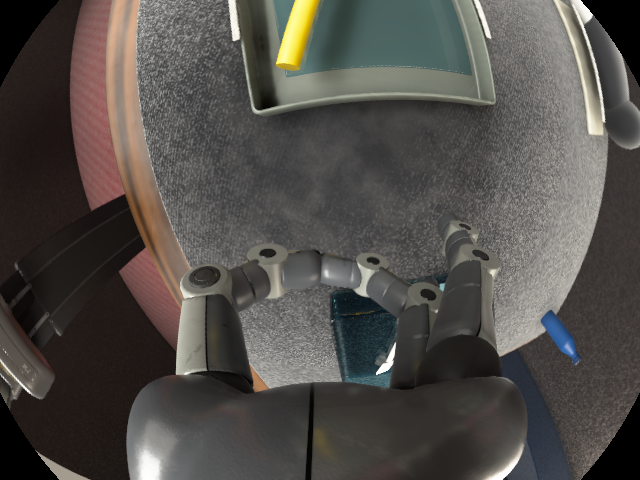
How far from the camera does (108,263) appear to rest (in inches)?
17.27

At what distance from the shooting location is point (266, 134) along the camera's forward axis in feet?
0.719

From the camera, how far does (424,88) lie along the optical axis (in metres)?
0.181

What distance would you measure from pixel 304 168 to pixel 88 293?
70.4 centimetres

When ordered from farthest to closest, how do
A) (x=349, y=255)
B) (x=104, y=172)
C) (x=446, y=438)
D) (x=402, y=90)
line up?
(x=104, y=172)
(x=349, y=255)
(x=402, y=90)
(x=446, y=438)

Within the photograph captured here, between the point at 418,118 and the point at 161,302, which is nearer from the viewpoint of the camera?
the point at 418,118

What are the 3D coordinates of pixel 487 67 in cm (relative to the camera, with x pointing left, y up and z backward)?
(-19.8, 20.4, -13.6)

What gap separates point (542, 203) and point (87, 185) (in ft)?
7.800

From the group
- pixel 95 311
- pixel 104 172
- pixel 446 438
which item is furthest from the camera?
pixel 95 311

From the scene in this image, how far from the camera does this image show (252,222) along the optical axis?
271mm

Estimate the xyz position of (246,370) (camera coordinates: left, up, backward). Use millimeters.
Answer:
(27, -48, -65)

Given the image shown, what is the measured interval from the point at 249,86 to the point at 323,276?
192 mm

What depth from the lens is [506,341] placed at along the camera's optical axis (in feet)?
1.410

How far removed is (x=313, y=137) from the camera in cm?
22.1

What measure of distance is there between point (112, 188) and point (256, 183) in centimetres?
155.3

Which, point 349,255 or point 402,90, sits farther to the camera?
point 349,255

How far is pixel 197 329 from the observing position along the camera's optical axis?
68 mm

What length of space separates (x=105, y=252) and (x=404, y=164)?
816 millimetres

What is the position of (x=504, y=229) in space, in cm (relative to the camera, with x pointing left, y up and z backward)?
(-30.9, 1.8, -26.3)

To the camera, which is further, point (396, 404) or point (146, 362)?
point (146, 362)

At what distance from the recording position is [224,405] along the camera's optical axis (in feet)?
0.098

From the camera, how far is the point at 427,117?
0.202m

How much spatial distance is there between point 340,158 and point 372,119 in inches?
2.34
